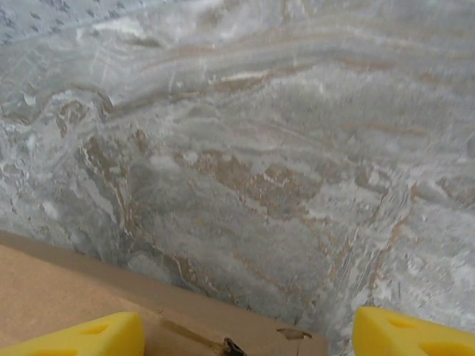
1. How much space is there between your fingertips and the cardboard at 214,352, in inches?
The fingertips are 0.5 inches from the cardboard at 214,352.
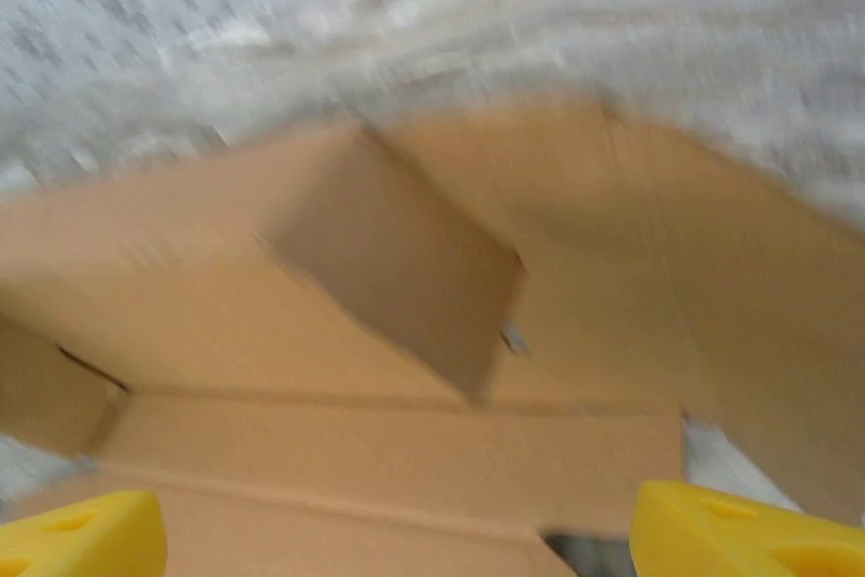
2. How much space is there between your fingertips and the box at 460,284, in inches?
The fingertips are 2.2 inches from the box at 460,284.
